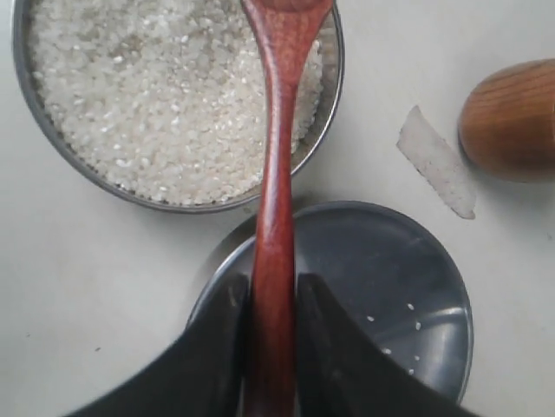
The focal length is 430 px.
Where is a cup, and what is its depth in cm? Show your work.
Location: (511, 117)
Opposite edges: (506, 68), (506, 179)
Span in the image = 179 - 68 = 111 px
Real span ≈ 6.9 cm
Depth = focal length · real span / span in the image = 430 · 6.9 / 111 = 26.7 cm
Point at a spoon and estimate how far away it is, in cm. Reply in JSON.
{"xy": [277, 130], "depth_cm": 11.9}
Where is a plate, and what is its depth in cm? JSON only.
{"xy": [372, 261], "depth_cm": 28.4}
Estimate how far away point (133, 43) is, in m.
0.185
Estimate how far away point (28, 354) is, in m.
0.230
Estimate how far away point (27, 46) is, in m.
0.169
